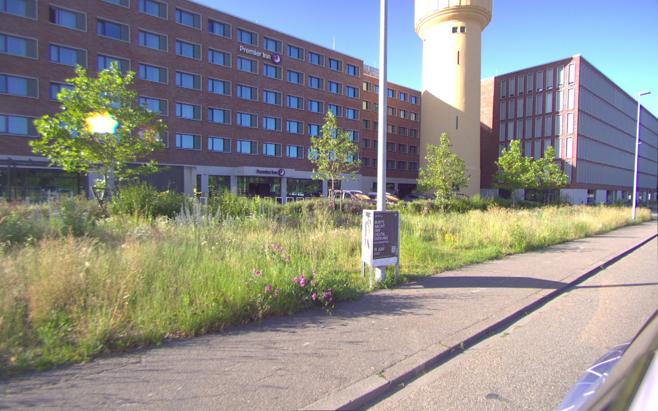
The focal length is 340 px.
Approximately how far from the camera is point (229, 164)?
37502 millimetres

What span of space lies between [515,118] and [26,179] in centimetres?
6237

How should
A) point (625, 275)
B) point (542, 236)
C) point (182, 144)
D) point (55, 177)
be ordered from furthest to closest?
point (182, 144), point (55, 177), point (542, 236), point (625, 275)

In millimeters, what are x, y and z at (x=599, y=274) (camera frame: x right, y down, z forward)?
(5878, 1491, 7279)

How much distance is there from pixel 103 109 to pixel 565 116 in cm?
5778

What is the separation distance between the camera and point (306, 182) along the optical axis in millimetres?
44354

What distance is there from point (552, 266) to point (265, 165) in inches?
1389

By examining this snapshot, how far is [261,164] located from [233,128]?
497 centimetres

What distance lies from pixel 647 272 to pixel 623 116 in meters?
74.2

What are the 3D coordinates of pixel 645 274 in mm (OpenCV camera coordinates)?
(6692, 1472, 7095)

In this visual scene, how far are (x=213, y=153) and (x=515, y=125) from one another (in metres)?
47.1

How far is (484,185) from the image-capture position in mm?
59025

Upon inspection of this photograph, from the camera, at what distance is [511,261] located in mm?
8007

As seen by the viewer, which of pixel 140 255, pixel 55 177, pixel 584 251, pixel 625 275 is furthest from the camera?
pixel 55 177

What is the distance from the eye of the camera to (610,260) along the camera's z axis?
8572 mm

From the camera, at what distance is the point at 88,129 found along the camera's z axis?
37.3ft

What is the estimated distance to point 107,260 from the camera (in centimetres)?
500

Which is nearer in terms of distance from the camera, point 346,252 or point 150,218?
point 346,252

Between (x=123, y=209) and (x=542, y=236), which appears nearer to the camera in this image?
(x=123, y=209)

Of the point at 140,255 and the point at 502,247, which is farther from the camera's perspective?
the point at 502,247

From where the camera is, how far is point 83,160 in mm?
10096

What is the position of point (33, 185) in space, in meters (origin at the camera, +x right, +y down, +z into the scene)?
(-23.67, -1.26, 27.66)

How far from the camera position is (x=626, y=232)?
1560 centimetres
